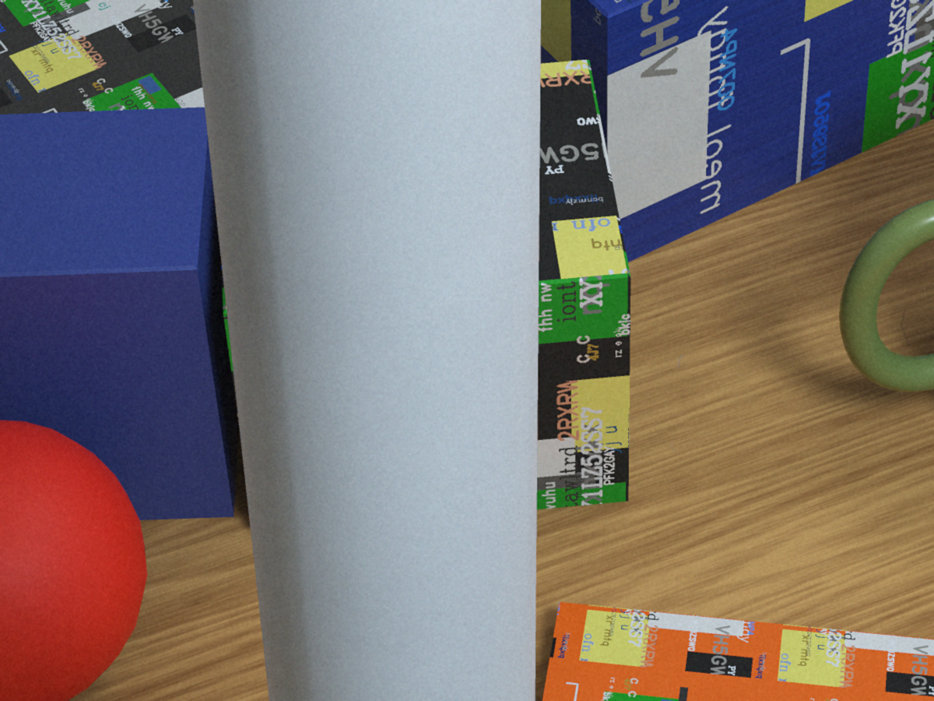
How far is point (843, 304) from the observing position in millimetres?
721

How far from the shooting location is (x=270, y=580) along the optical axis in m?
0.41

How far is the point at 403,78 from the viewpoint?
1.057 feet

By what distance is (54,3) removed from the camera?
0.86 meters

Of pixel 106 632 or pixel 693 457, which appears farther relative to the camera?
pixel 693 457

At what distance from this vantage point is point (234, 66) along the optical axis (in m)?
0.33

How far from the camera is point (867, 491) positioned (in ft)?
2.47

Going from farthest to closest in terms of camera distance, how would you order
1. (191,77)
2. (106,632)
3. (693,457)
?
(191,77), (693,457), (106,632)

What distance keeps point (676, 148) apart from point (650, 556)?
129 mm

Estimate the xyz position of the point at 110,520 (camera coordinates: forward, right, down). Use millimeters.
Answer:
(680, -89, 43)

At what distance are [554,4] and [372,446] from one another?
0.42 metres

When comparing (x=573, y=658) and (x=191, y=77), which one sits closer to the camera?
(x=573, y=658)

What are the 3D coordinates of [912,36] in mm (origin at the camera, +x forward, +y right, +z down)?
(825, 135, -95)

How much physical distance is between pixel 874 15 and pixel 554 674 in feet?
0.77

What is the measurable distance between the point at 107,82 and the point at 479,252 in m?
0.50

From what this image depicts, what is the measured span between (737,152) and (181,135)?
0.599 feet

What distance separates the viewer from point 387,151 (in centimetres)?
33.0

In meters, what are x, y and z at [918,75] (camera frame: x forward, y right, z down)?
(0.839, 0.139, -0.085)

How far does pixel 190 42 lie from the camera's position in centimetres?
84.5

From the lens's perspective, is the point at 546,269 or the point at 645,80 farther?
the point at 645,80

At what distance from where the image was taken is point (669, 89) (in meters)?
0.78

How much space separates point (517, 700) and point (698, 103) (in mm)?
387

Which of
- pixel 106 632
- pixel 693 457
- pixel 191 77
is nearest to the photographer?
pixel 106 632
